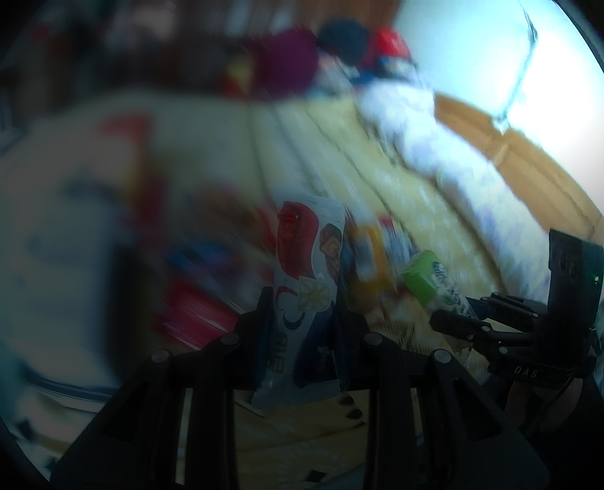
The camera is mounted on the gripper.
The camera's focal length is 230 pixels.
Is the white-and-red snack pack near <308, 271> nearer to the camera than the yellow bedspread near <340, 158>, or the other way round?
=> white-and-red snack pack
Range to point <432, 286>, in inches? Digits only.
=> 7.6
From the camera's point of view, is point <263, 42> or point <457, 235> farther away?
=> point <263, 42>
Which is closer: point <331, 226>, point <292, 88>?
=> point <331, 226>
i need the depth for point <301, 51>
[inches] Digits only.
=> 46.3
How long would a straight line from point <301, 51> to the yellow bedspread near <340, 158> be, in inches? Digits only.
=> 43.2
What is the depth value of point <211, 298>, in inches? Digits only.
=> 8.3
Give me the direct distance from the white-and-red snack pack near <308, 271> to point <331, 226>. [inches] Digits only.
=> 1.0
